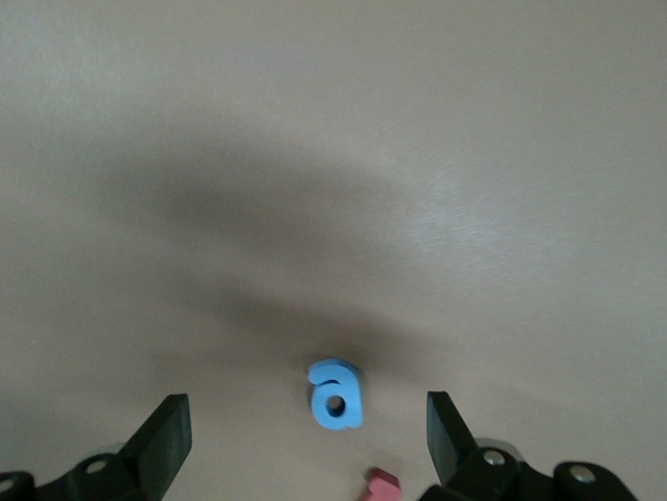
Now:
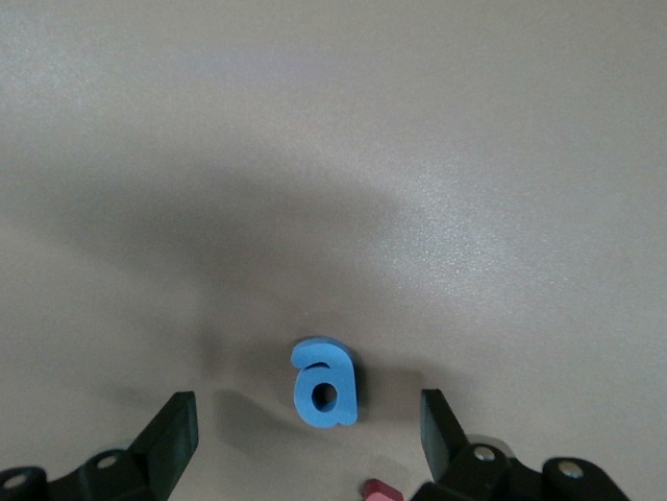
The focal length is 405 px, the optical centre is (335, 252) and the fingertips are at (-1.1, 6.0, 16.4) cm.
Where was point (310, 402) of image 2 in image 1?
[324, 410]
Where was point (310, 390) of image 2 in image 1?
[324, 401]
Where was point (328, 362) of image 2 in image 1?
[338, 379]
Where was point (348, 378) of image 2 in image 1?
[354, 391]
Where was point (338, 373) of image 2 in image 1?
[346, 387]
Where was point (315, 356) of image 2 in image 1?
[327, 375]
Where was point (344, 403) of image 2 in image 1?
[351, 410]
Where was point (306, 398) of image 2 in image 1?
[321, 407]
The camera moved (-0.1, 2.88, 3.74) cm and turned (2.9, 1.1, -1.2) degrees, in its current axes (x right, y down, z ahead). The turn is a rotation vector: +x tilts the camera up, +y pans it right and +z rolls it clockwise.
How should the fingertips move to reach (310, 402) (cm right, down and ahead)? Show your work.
In image 1: (324, 410)
Lens distortion: small
Without the rotation = (324, 410) rotated by (-2.9, -1.1, 1.2) degrees = (312, 434)
Parallax in y = 434 − 402 = 32 px
Pixels from centre = 434 − 252 = 182 px
Depth = (focal length × move down − pixels from centre × move ahead) / parallax = (405 × 2.88 − 182 × 3.74) / 32 = (1166.4 − 680.68) / 32 = 485.72 / 32 = 15.2 cm
Right of the camera = (x − centre x) × depth / focal length = (310 − 335) × 15.2 / 405 = -0.9 cm
Down from the camera = (y − centre y) × depth / focal length = (402 − 252) × 15.2 / 405 = 5.6 cm
From the fingertips = (right, down, depth) − fingertips = (-0.9, 5.6, 15.2) − (-1.1, 6.0, 16.4) = (0.2, -0.4, -1.2) cm
Between the fingers? yes
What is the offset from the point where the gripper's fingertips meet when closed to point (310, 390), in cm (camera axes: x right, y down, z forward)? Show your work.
In image 1: (324, 401)
Lens distortion: small
Without the rotation = (324, 401) rotated by (-2.9, -1.1, 1.2) degrees = (313, 425)
Parallax in y = 425 − 390 = 35 px
Pixels from centre = 425 − 252 = 173 px
Depth = (focal length × move down − pixels from centre × move ahead) / parallax = (405 × 2.88 − 173 × 3.74) / 35 = (1166.4 − 647.02) / 35 = 519.38 / 35 = 14.8 cm
Right of the camera = (x − centre x) × depth / focal length = (310 − 335) × 14.8 / 405 = -0.9 cm
Down from the camera = (y − centre y) × depth / focal length = (390 − 252) × 14.8 / 405 = 5.0 cm
From the fingertips = (right, down, depth) − fingertips = (-0.9, 5.0, 14.8) − (-1.1, 6.0, 16.4) = (0.2, -1.0, -1.6) cm
Between the fingers? maybe
